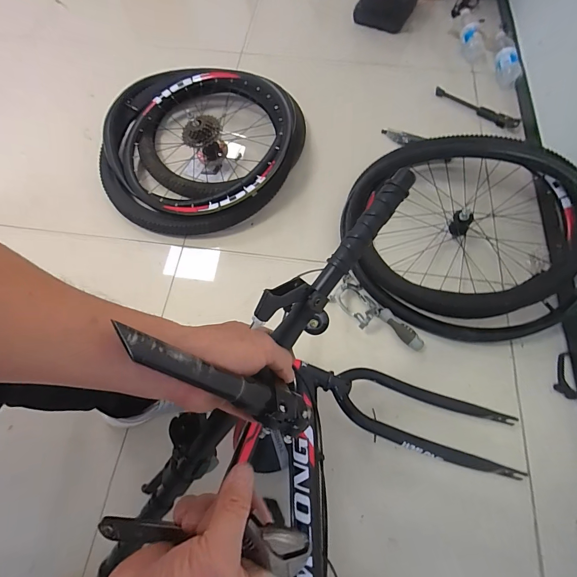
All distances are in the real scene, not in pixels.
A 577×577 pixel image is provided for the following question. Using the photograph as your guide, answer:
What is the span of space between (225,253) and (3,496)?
0.674 m

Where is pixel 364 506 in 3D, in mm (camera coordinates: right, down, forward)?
(142, 409, 645)

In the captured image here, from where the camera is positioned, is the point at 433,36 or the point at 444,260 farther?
the point at 433,36

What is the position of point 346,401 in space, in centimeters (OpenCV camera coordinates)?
(10.5, 20.5, 62.3)

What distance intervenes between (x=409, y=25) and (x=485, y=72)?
323 mm

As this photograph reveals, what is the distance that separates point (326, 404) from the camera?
69.2 centimetres

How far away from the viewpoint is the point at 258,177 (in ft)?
2.729

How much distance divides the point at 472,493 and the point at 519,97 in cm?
111.3

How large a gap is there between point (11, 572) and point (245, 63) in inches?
57.33

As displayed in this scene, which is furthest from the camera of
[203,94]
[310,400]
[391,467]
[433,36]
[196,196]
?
[433,36]

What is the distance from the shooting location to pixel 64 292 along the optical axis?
0.836 ft

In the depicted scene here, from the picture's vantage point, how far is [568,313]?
0.698 m

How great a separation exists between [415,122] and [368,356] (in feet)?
2.514

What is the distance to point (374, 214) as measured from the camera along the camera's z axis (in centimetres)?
35.6

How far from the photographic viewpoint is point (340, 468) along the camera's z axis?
667mm

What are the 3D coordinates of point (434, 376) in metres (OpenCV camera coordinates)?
(0.304, 0.183, 0.715)

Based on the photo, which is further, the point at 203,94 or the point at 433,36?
the point at 433,36

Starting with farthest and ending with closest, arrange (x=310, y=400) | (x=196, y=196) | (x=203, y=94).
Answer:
(x=203, y=94) → (x=196, y=196) → (x=310, y=400)

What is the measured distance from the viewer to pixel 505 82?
1.076m

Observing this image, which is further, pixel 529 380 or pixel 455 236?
pixel 455 236

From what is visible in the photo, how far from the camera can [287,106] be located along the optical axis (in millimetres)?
892

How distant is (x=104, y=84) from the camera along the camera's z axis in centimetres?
206.7

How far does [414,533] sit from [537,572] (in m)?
0.200
